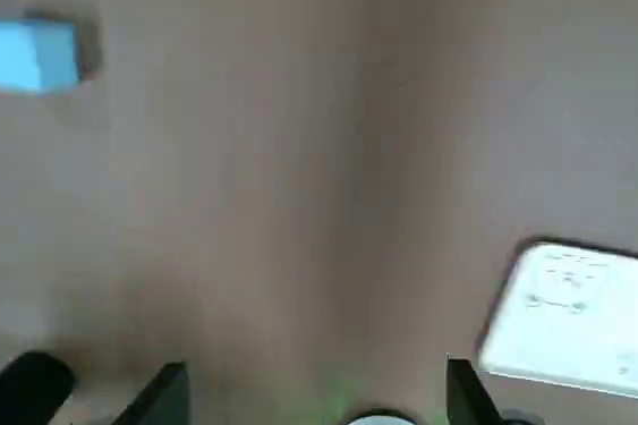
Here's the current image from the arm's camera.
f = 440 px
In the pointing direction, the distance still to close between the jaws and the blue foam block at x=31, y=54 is 270 millimetres.
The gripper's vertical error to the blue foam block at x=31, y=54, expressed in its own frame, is 168 millimetres up.
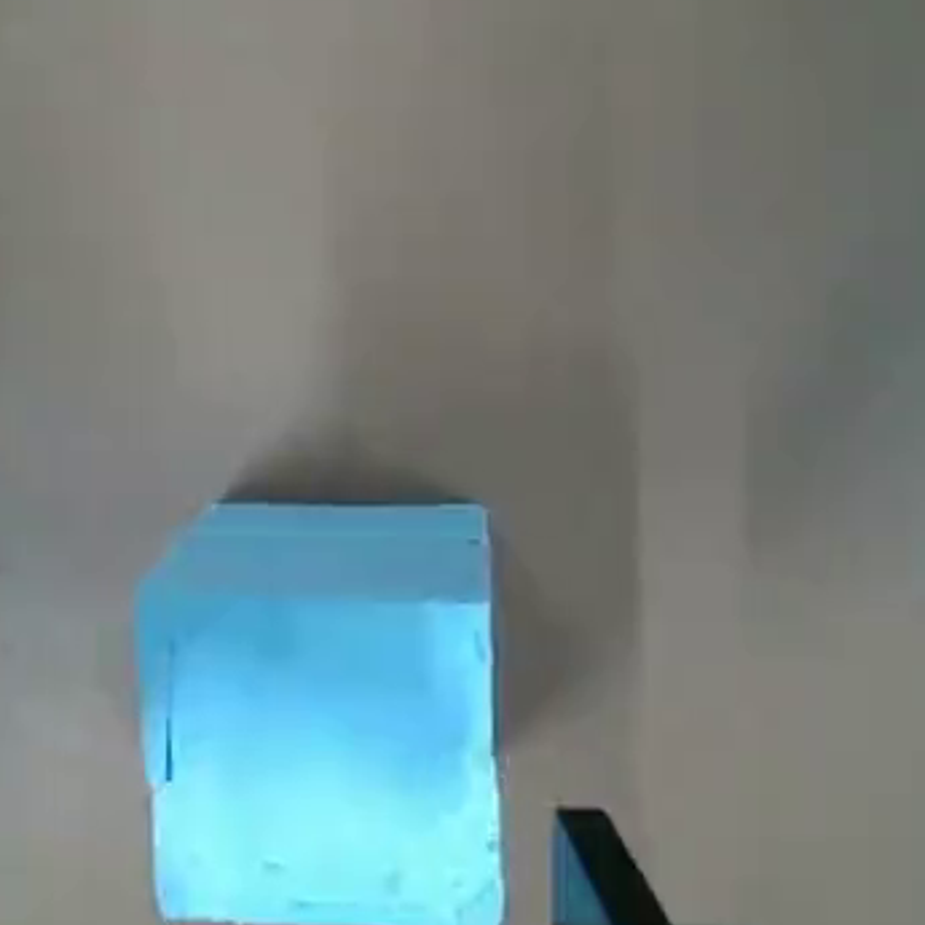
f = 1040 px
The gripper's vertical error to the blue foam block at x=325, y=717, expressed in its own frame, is 15 millimetres up.
